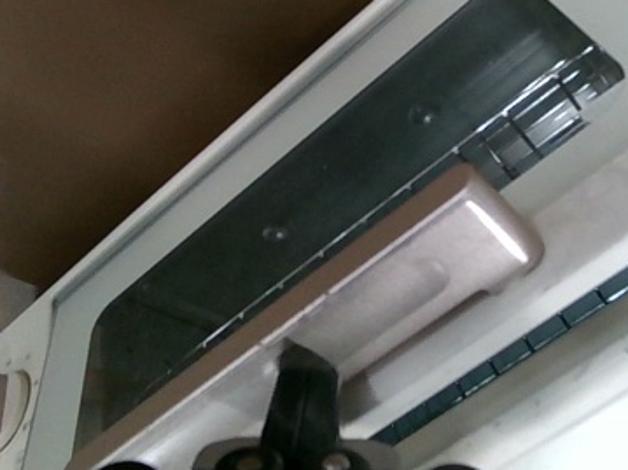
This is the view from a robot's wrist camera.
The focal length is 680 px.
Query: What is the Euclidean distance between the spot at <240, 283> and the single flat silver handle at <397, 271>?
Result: 0.125 meters
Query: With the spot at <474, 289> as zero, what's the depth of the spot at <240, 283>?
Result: 0.109 meters
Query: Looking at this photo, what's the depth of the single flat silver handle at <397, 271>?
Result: 0.151 meters
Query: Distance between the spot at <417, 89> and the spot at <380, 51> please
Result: 0.032 meters
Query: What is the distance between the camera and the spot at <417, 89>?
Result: 0.243 meters
